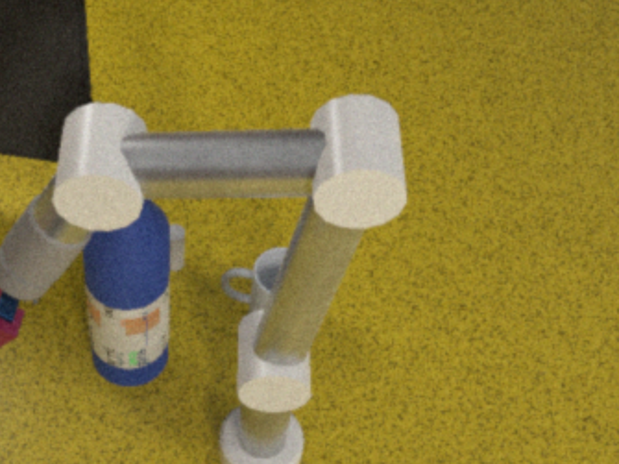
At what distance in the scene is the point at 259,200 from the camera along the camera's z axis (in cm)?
142.3

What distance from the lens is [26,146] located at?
129.1 cm

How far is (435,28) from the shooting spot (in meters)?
1.662

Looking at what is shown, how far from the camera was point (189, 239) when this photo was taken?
137.2 cm

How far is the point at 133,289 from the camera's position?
1.088 metres

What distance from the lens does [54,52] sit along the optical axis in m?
1.165

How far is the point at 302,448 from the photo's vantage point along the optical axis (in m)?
1.179

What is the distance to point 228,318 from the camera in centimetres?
130.7

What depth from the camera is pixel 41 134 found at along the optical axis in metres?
1.270
